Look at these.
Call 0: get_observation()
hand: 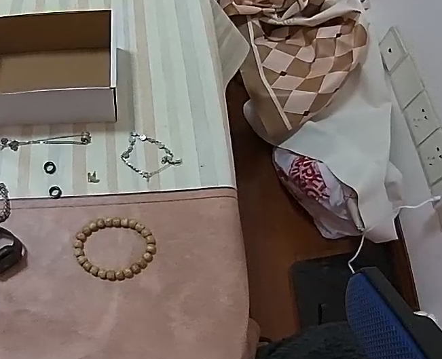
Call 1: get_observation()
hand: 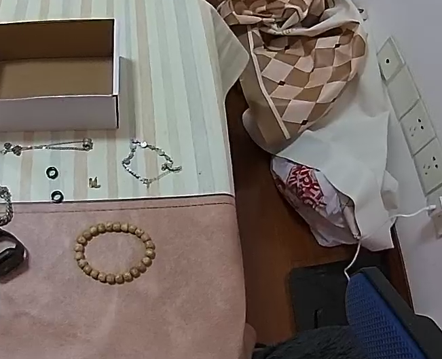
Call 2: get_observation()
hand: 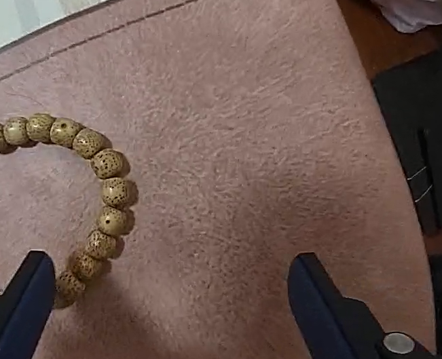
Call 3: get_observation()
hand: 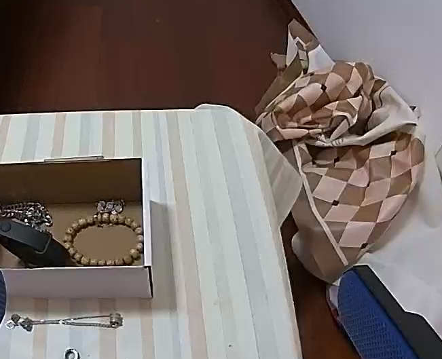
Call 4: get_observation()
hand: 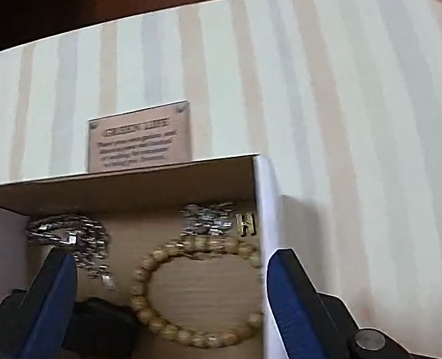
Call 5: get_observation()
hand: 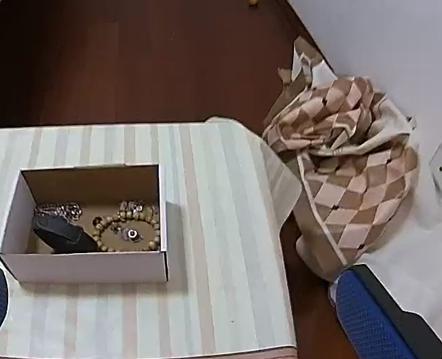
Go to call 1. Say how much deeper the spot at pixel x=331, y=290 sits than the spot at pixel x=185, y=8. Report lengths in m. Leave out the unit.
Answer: 0.298
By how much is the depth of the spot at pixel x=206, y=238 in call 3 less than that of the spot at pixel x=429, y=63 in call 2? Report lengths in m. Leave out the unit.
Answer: 0.142
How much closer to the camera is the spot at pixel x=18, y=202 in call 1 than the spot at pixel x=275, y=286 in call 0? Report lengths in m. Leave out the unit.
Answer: 0.458
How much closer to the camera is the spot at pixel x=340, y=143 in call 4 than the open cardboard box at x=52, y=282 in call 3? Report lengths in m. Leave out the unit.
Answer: 0.099
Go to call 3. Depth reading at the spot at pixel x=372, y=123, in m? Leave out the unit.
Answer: 0.882
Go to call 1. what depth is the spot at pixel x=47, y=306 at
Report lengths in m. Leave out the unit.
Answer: 0.392
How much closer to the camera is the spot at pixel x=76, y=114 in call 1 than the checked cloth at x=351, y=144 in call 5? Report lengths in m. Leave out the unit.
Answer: 0.478
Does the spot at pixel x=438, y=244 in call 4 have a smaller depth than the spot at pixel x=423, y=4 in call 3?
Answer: yes
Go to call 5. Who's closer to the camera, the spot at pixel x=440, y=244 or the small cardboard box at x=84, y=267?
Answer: small cardboard box at x=84, y=267
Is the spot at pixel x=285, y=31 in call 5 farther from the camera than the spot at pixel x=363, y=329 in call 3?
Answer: yes
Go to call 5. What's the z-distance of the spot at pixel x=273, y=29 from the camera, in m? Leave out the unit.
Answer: 1.692
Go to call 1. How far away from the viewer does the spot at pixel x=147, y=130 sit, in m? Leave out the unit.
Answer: 0.498
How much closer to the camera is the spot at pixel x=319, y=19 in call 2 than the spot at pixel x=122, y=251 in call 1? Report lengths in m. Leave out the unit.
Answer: 0.294
